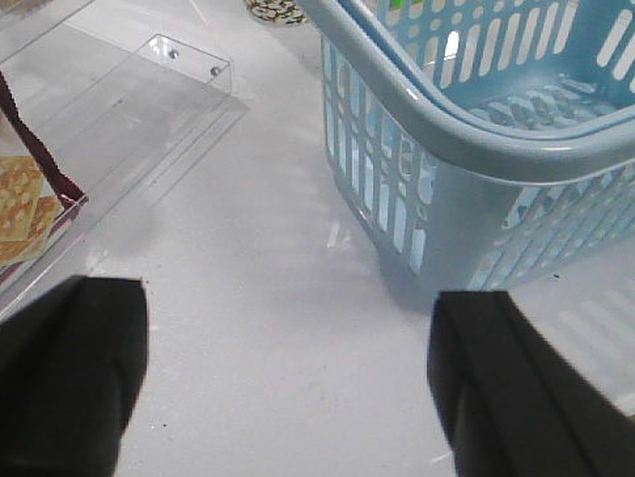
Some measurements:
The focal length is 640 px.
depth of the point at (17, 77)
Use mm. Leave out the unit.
549
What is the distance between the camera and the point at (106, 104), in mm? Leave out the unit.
533
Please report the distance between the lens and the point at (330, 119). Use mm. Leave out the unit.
439
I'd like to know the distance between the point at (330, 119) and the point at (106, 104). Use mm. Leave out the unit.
213
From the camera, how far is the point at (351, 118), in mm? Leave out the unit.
398
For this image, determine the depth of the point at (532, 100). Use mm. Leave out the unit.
543
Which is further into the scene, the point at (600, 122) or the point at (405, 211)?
point at (405, 211)
